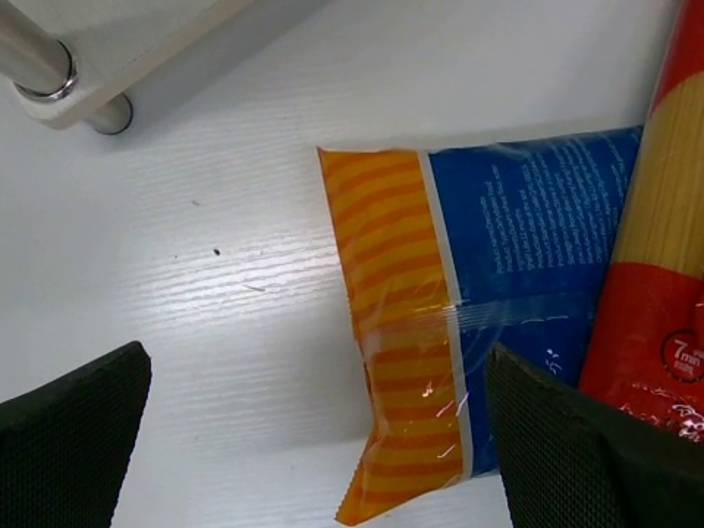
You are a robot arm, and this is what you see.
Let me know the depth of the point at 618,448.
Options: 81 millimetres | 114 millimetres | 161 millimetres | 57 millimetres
81 millimetres
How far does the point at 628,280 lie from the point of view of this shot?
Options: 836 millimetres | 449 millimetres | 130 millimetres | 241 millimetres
241 millimetres
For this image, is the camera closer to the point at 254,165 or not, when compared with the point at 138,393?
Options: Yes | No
No
